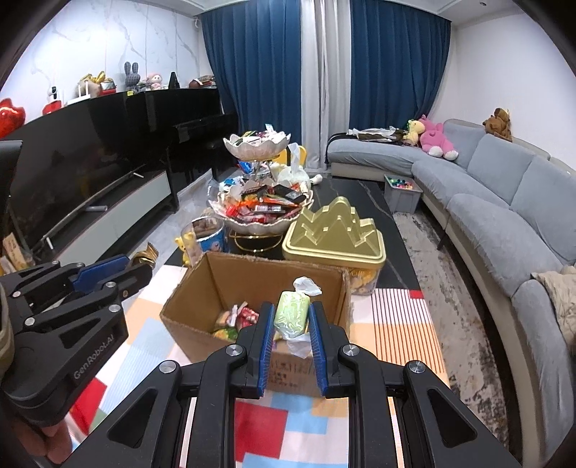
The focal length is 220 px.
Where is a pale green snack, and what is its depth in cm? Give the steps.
Pixel: (291, 317)
Edges: (287, 339), (295, 291)
Size in pixels = √((295 − 287)² + (339 − 291)²) = 49 px
Real size ≈ 2.7 cm
Distance = focal length × real size / size in pixels = 220 × 2.7 / 49 = 12.1 cm
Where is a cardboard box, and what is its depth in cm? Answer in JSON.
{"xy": [220, 282], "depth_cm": 37.2}
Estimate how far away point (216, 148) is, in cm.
180.8
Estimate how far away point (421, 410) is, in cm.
4.5
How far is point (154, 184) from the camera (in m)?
1.357
